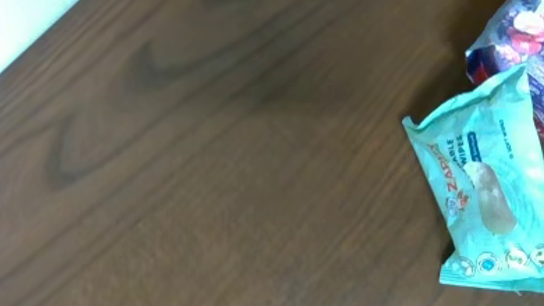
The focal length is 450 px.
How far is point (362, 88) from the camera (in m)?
0.30
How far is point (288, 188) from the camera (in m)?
0.30
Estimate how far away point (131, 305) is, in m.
0.30
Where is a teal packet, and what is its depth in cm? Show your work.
Position in the image: (476, 142)
Opposite edges: (454, 98), (524, 290)
Apparent size = sqrt((524 - 454)^2 + (290 - 98)^2) = 204 px
True size ≈ 11.6 cm
Depth = focal length * true size / apparent size = 450 * 11.6 / 204 = 25.6 cm
